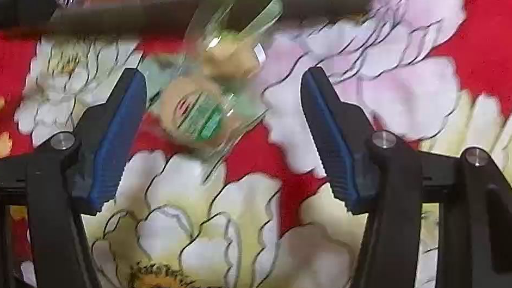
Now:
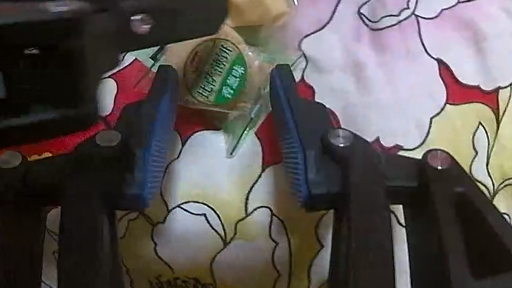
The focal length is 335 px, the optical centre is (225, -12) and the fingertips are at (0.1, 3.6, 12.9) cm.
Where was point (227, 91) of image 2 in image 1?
[206, 131]
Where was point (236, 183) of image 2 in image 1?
[204, 194]
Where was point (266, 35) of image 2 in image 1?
[238, 85]
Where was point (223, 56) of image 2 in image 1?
[205, 104]
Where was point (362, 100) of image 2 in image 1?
[306, 141]
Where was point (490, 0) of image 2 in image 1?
[426, 65]
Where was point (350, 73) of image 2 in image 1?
[300, 118]
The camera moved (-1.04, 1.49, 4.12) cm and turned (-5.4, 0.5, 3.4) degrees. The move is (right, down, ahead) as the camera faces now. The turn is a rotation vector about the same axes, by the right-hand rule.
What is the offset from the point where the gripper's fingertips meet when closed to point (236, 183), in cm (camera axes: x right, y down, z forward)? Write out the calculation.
In image 1: (204, 194)
Lens distortion: too large to triangulate
Estimated depth ≈ 11.3 cm
Right of the camera ≈ 0.4 cm
Down from the camera ≈ 7.5 cm
From the fingertips = (right, down, depth) − fingertips = (0.4, 7.5, 11.3) − (0.1, 3.6, 12.9) = (0.3, 3.9, -1.6) cm
Between the fingers? no
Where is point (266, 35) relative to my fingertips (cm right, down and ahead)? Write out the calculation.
In image 1: (238, 85)
Lens distortion: small
With the camera's turn undone = (238, 85) rotated by (5.4, -0.5, -3.4) degrees = (239, 51)
Shift in x = 239 − 266 = -27 px
Pixels from centre = 239 − 225 = 14 px
Depth = (focal length × move right − pixels from centre × move ahead) ÷ shift = (335 × (-1.04) − 14 × 4.12) ÷ (-27) = (-348.4 − 57.68) ÷ (-27) = -406.08 ÷ (-27) = 15.0 cm
Right of the camera = (x − centre x) × depth ÷ focal length = (266 − 225) × 15.0 ÷ 335 = 1.8 cm
Down from the camera = (y − centre y) × depth ÷ focal length = (35 − (-12)) × 15.0 ÷ 335 = 2.1 cm
From the fingertips = (right, down, depth) − fingertips = (1.8, 2.1, 15.0) − (0.1, 3.6, 12.9) = (1.7, -1.5, 2.1) cm
Between the fingers? no
